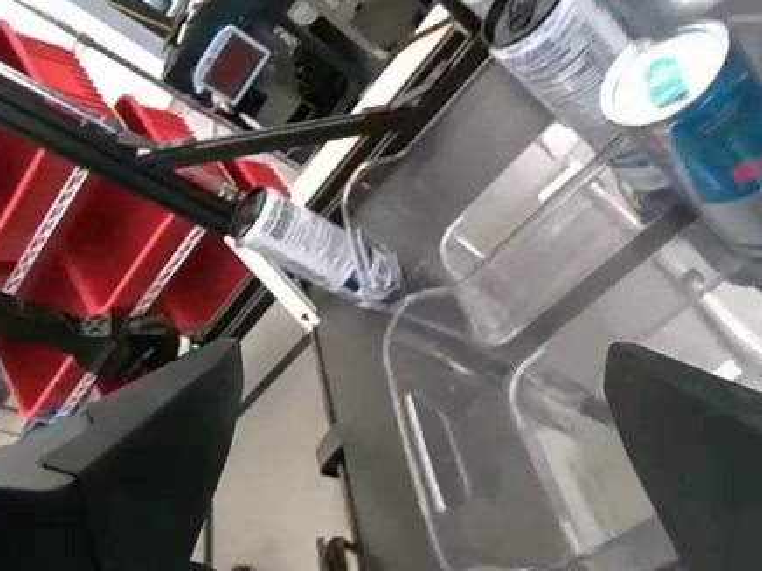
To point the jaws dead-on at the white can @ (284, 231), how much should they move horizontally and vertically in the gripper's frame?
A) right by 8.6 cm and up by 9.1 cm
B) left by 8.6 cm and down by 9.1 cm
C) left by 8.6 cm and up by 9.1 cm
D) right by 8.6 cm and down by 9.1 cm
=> B
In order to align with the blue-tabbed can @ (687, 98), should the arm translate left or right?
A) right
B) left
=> A
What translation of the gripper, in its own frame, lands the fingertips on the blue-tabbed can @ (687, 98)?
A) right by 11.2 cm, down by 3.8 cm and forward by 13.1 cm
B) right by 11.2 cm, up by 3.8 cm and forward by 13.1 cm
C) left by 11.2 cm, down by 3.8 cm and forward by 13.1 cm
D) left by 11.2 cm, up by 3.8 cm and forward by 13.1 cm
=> B
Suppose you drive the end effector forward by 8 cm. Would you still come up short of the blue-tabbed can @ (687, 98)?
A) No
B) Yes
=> B
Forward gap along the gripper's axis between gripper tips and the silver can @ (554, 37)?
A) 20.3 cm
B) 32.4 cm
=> A
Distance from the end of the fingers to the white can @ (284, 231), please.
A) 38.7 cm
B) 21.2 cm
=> A
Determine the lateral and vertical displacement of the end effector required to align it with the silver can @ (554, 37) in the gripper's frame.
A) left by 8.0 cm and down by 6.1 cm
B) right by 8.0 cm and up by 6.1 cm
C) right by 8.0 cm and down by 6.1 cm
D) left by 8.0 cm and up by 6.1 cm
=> B
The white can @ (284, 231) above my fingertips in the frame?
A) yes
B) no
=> A
